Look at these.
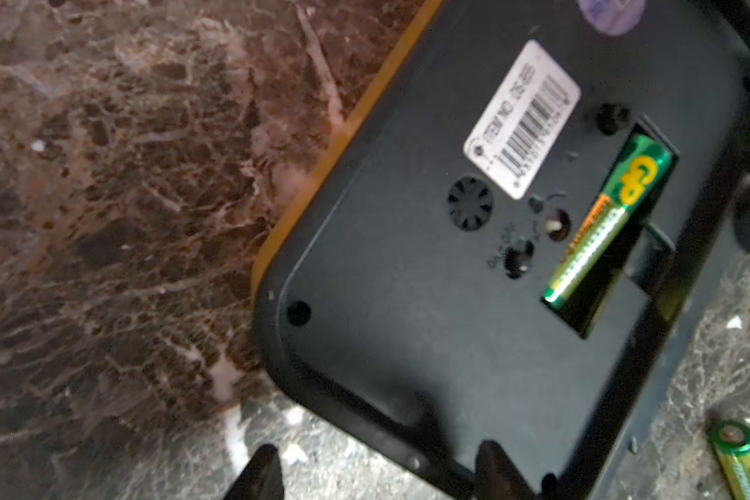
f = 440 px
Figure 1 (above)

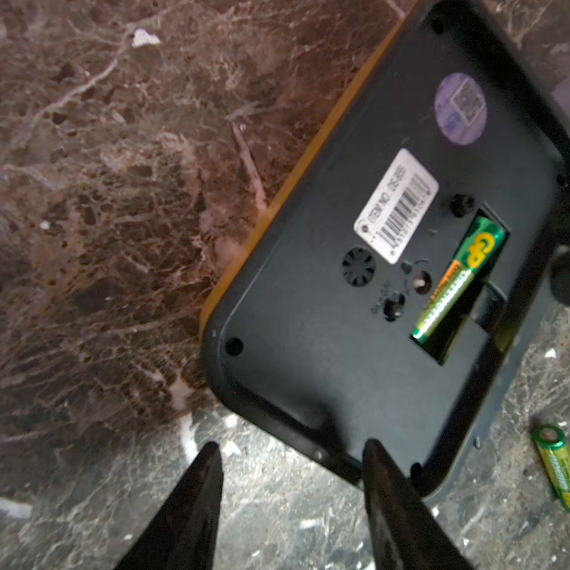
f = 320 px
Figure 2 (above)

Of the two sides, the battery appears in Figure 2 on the right.
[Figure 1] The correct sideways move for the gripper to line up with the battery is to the right.
